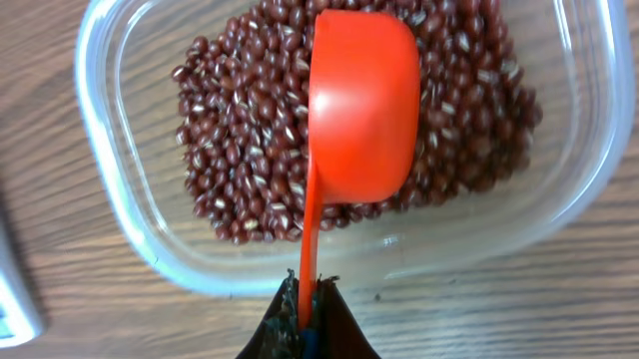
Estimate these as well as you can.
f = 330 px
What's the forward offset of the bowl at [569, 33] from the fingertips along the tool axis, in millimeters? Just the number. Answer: 77
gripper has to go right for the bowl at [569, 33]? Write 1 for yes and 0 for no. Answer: 1
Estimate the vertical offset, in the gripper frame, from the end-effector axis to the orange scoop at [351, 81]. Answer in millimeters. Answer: up by 59
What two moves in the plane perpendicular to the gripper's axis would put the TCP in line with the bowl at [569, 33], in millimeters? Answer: right by 105 and up by 70
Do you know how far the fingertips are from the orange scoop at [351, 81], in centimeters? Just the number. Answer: 6.2
